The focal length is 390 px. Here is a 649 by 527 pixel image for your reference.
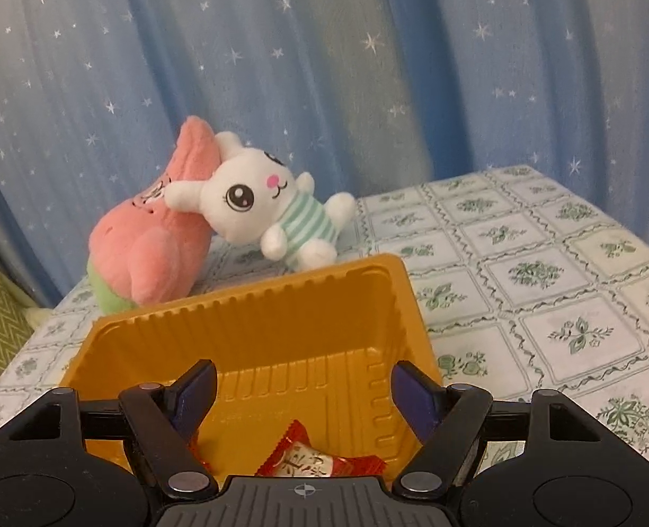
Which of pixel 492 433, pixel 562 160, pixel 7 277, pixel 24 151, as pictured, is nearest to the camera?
pixel 492 433

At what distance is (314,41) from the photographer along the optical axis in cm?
56.8

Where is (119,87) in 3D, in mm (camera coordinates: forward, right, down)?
(684, -419, -369)

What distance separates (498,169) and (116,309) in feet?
1.851

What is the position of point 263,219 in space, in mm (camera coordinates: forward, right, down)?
(400, -62, -45)

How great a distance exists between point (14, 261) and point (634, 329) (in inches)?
59.25

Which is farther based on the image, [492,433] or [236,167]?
[236,167]

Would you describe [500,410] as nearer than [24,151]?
Yes

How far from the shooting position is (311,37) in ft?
1.872

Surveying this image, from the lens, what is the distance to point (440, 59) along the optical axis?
0.568 metres

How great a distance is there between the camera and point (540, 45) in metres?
0.484

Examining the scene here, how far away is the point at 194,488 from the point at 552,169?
0.713 m

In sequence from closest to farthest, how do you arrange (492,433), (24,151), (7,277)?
(492,433) → (24,151) → (7,277)

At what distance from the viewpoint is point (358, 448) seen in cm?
23.2

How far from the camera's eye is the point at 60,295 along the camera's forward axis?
1.141 m

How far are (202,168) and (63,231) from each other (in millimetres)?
839

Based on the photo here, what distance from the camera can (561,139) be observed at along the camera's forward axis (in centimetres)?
57.9

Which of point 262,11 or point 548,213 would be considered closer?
point 548,213

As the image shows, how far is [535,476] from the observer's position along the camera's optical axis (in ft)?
0.176

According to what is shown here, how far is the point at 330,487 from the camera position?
56 mm

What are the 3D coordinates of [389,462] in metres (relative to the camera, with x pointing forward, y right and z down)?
(0.217, 0.040, 0.120)

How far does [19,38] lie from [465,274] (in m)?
1.088

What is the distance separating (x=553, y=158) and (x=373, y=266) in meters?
0.505
